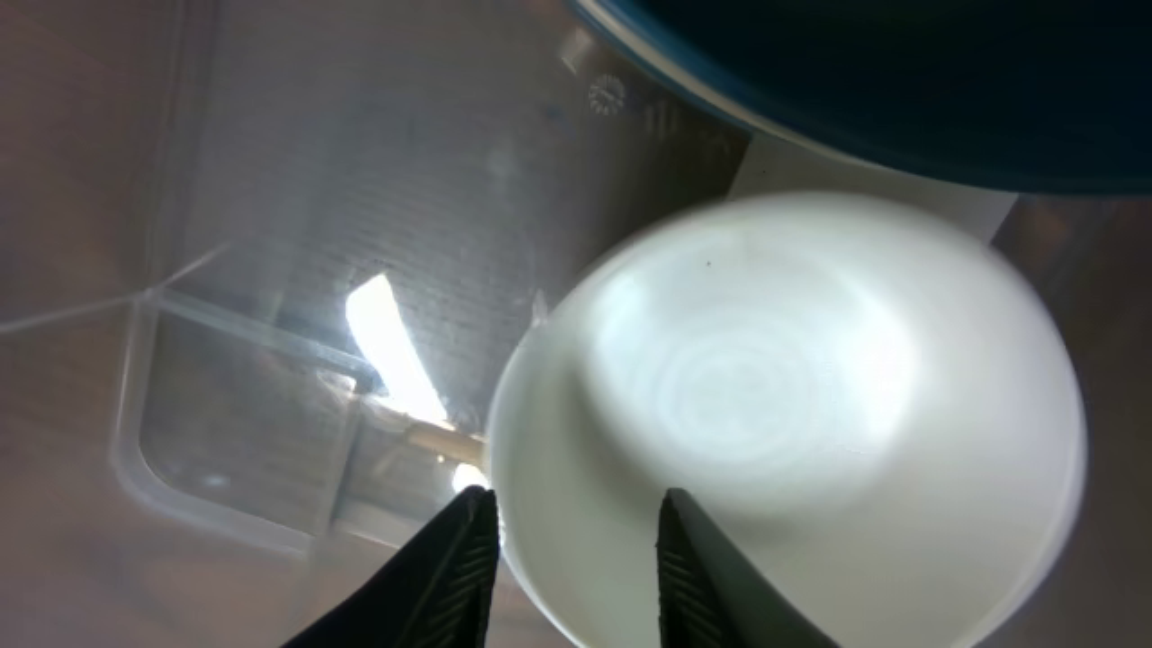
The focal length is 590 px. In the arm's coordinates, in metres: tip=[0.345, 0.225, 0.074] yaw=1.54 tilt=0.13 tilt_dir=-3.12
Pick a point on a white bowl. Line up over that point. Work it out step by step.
White bowl: pixel (798, 362)
Where the gripper would land: (573, 387)
Offset right in the picture ≈ 0.058 m
Offset up in the picture ≈ 0.008 m
Picture right, in the arm's axes = (cos(yaw), sin(yaw)) = (cos(1.54), sin(1.54)) = (0.031, 1.000)
Picture up, in the arm's axes = (-sin(yaw), cos(yaw)) = (-1.000, 0.031)
Move = offset right × picture right + offset up × picture up = 0.058 × (0.031, 1.000) + 0.008 × (-1.000, 0.031) = (-0.006, 0.058) m
New position = tip + move = (0.345, 0.225) + (-0.006, 0.058) = (0.339, 0.283) m
Length of the move = √((-0.006)² + 0.058²) = 0.058 m
Already lined up (within 0.02 m)? 0.058 ≥ 0.02, so no
